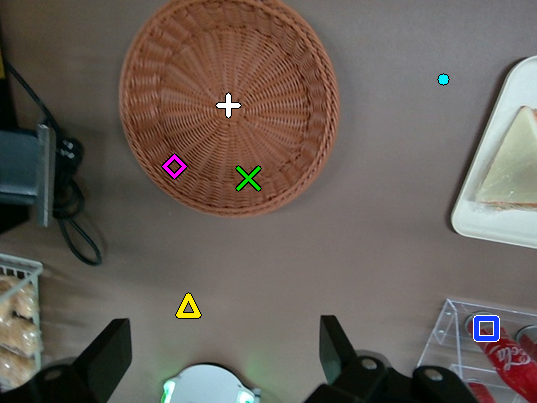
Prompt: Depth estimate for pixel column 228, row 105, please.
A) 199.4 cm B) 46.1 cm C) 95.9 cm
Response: B

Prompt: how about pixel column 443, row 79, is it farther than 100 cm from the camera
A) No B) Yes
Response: A

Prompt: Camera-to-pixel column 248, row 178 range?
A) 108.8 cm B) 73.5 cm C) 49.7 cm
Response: C

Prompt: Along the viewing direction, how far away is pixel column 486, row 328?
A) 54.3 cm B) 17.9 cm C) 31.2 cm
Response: A

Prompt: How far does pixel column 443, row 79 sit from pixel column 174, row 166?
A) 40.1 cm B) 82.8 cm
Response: A

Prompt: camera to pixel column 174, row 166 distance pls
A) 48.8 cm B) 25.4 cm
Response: A

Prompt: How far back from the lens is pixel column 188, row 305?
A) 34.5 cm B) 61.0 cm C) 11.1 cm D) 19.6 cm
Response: B

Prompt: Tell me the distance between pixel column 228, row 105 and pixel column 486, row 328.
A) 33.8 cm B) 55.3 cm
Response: B

